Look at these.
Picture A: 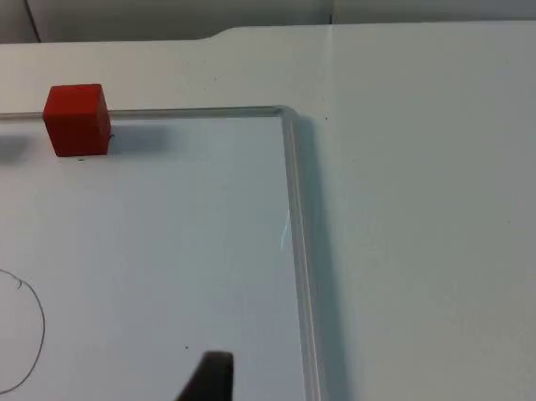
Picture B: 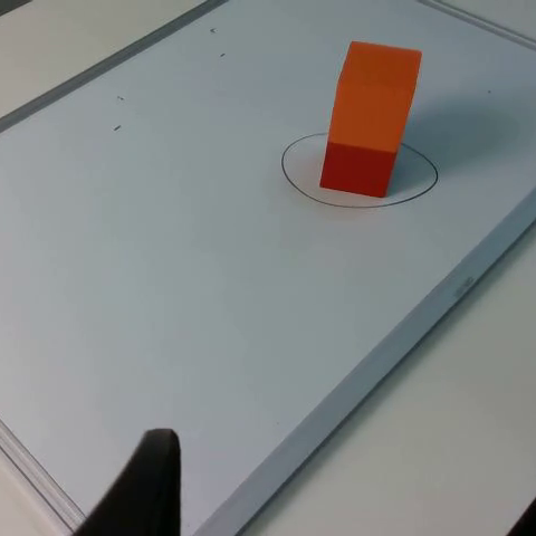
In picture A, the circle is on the left.
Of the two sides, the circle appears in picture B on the right.
